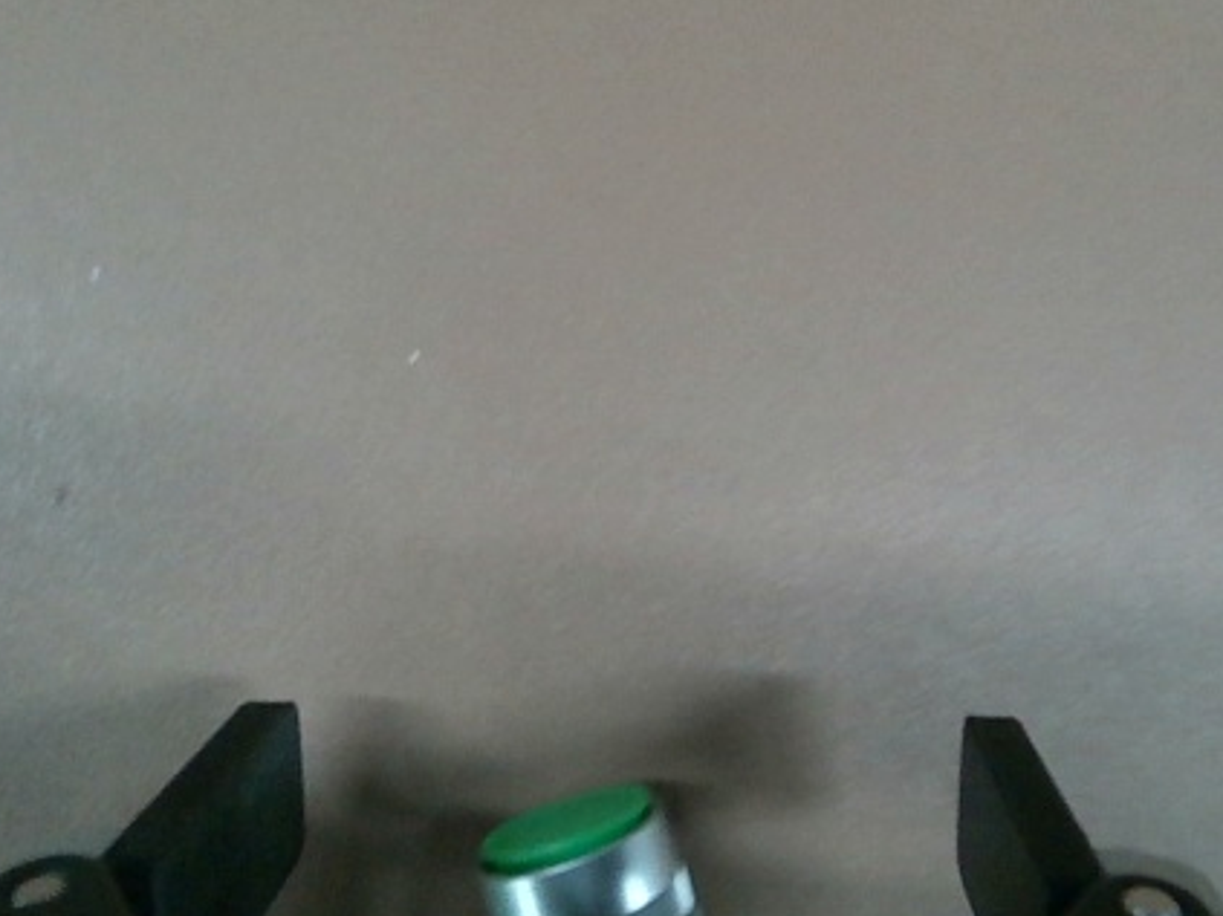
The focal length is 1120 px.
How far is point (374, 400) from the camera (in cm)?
16.9
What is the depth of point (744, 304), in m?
0.182
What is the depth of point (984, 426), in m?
0.187
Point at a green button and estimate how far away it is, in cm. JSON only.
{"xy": [568, 830], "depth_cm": 14.7}
